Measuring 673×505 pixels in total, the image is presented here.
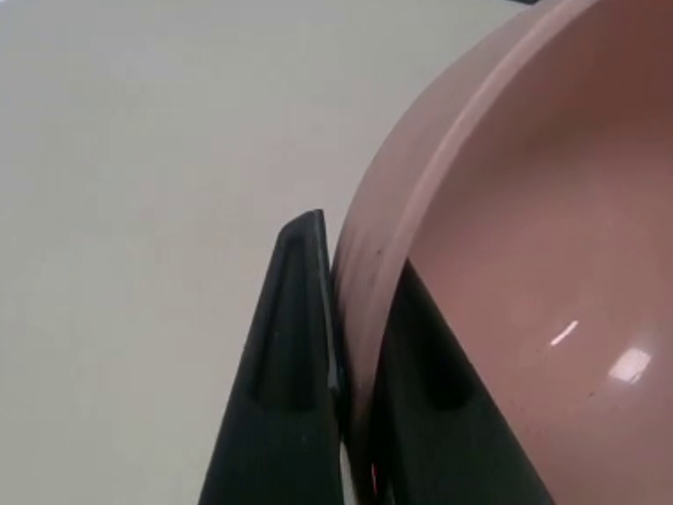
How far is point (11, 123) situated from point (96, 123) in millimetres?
74

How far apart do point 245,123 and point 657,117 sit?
36.9 centimetres

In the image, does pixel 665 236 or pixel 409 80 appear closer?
pixel 665 236

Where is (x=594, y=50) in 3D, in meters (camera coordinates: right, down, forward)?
(0.050, -0.040, 0.117)

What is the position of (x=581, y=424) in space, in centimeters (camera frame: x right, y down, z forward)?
(6.3, 4.5, 15.3)

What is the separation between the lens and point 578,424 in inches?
6.02

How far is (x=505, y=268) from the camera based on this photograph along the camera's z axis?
0.147 meters

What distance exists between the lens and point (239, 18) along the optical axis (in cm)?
62.1

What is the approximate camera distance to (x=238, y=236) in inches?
14.54

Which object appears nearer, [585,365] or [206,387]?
[585,365]

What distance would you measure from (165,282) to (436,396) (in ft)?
0.924

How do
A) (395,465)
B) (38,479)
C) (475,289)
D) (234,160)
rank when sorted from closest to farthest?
(395,465)
(475,289)
(38,479)
(234,160)

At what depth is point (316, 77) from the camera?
0.526 metres

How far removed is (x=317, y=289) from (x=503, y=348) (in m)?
0.072

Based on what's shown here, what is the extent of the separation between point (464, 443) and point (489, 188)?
0.253 feet

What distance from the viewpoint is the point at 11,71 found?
1.723 ft

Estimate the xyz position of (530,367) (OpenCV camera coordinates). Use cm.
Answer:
(4.9, 3.0, 15.2)

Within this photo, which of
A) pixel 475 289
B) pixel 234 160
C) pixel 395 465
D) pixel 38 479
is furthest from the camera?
pixel 234 160

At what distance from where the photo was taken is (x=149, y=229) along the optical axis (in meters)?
0.372

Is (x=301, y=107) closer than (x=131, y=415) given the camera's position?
No

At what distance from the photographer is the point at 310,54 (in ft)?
1.845

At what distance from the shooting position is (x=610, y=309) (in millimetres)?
156

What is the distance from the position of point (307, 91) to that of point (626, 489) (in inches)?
16.67
